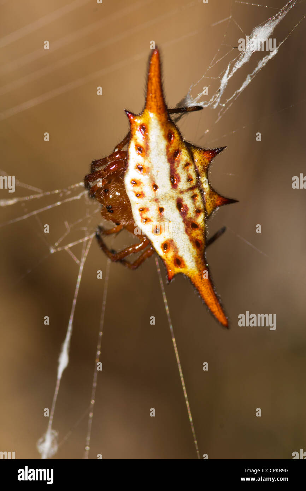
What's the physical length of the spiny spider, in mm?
14

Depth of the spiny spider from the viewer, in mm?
22

